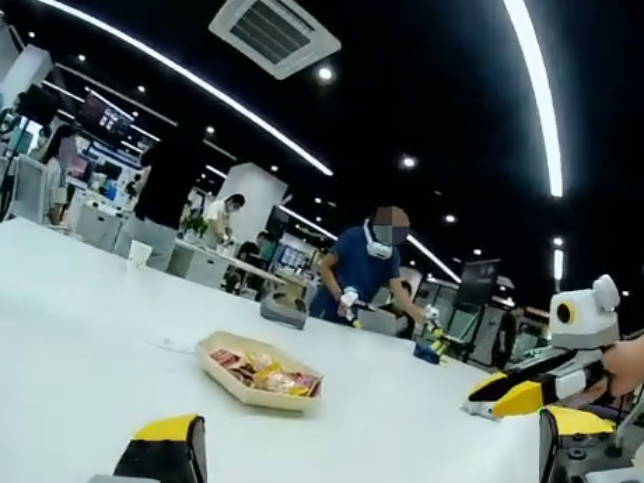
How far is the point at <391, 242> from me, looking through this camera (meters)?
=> 1.6 m
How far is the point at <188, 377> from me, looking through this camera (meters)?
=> 0.3 m
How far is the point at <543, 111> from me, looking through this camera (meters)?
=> 1.5 m
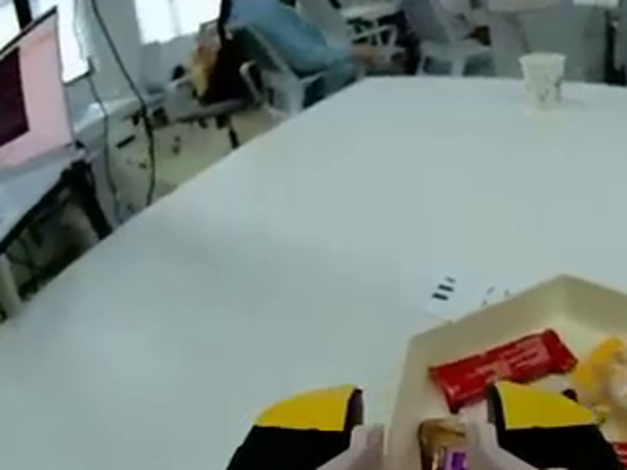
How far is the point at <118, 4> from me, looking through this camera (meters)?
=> 3.8 m
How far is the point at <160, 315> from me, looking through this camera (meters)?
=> 0.4 m
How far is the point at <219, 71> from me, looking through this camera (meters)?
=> 2.3 m
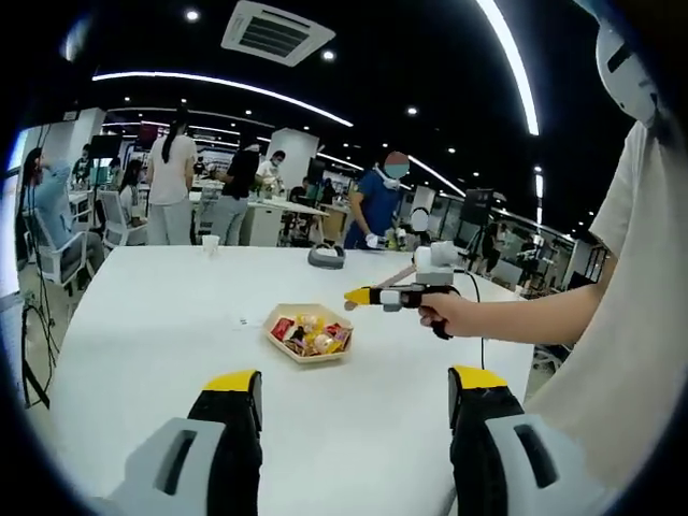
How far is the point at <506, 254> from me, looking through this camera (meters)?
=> 4.5 m
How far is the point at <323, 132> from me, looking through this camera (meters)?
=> 4.9 m
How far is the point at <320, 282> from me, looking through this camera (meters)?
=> 0.8 m
